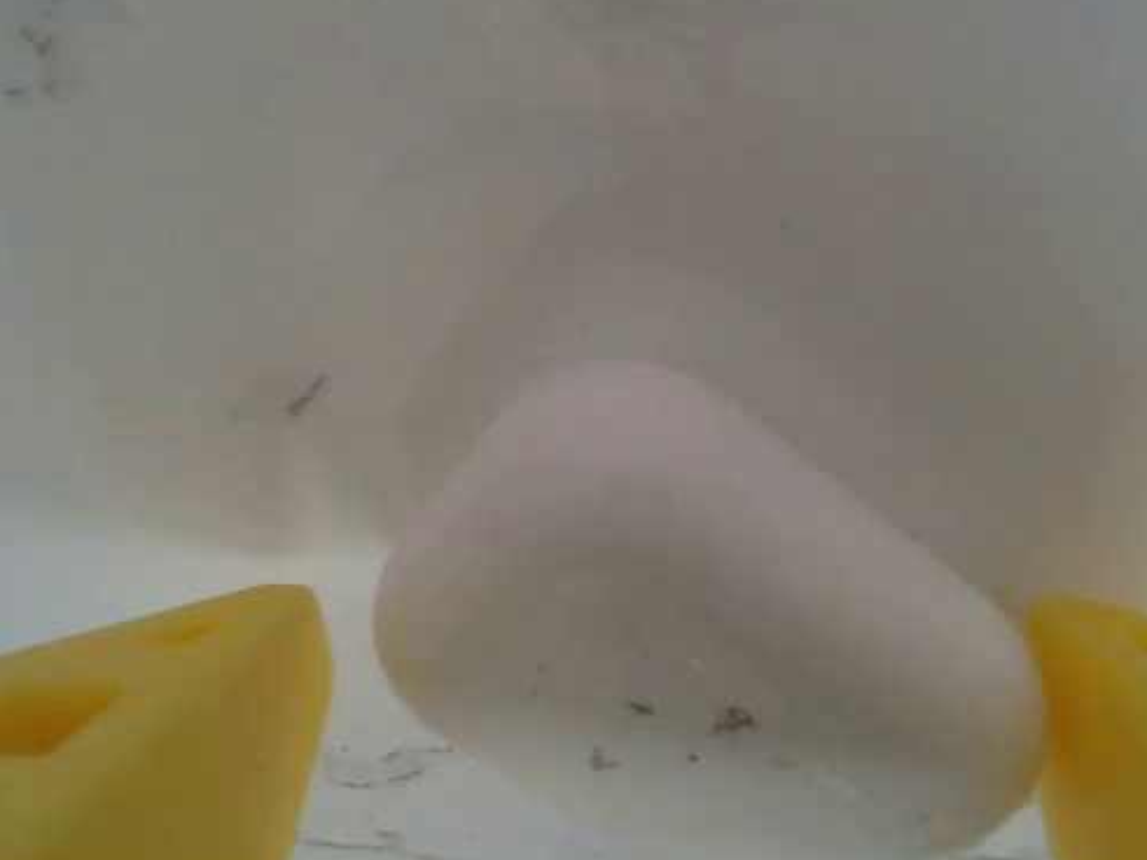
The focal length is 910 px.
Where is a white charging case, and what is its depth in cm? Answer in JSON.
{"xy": [704, 618], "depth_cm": 7.4}
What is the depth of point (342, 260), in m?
0.084
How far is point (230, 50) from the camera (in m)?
0.076
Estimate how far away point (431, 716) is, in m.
0.085
